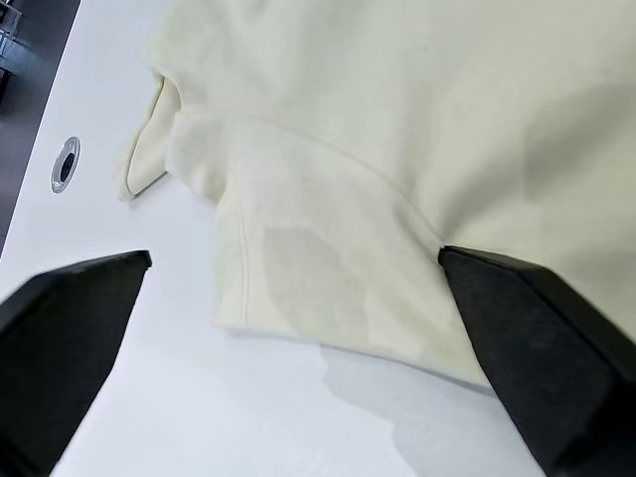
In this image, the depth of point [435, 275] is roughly 10 cm.
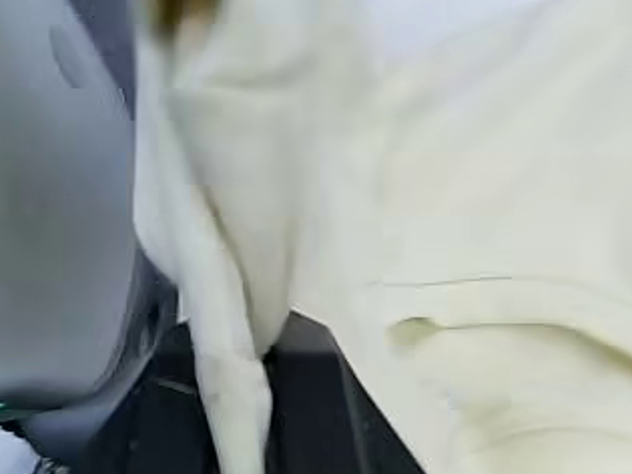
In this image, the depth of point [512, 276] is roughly 20 cm.
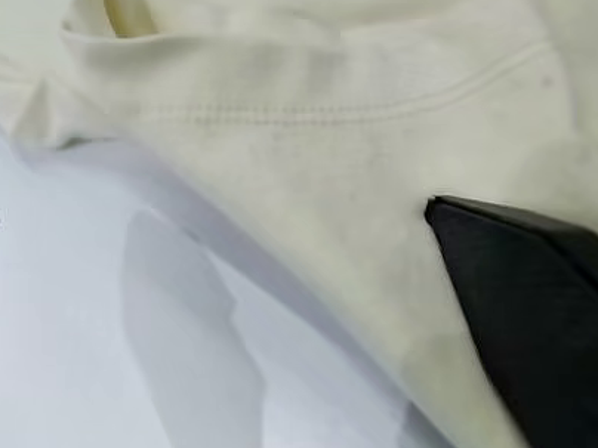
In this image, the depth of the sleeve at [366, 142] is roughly 11 cm.
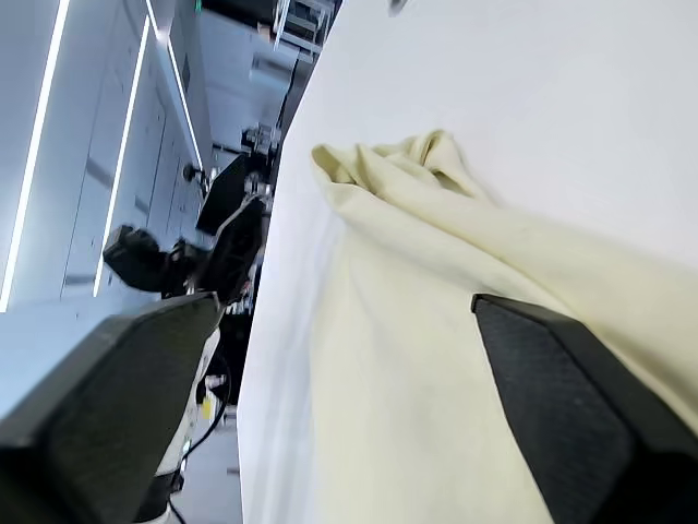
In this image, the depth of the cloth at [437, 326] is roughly 13 cm.
